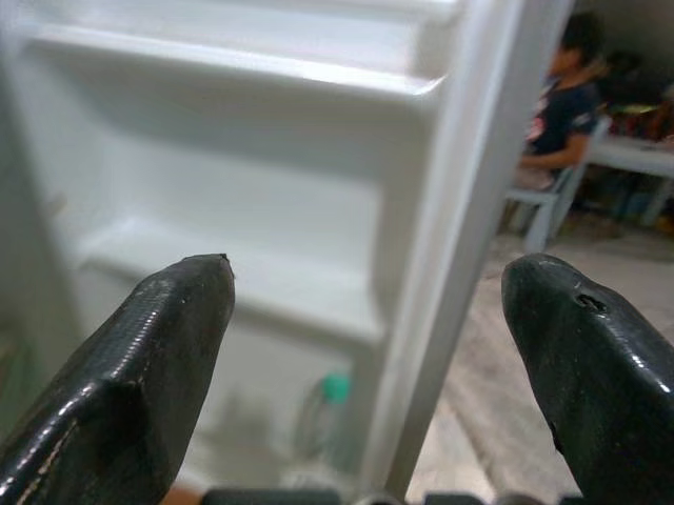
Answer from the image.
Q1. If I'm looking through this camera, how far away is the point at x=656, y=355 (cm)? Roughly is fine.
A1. 6 centimeters.

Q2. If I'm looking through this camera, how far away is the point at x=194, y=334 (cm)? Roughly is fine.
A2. 8 centimeters.

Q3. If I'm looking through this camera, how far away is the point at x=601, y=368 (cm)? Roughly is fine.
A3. 7 centimeters.

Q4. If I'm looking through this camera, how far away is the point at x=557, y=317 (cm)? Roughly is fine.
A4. 8 centimeters.

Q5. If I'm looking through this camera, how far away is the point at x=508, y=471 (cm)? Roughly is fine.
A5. 93 centimeters.

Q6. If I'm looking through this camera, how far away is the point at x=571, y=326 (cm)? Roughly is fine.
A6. 8 centimeters.

